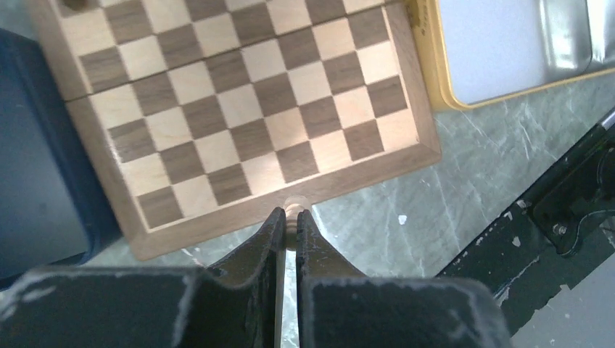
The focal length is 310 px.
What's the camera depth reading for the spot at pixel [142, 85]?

10 in

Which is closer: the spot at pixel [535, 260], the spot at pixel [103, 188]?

The spot at pixel [103, 188]

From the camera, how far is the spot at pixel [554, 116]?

13 in

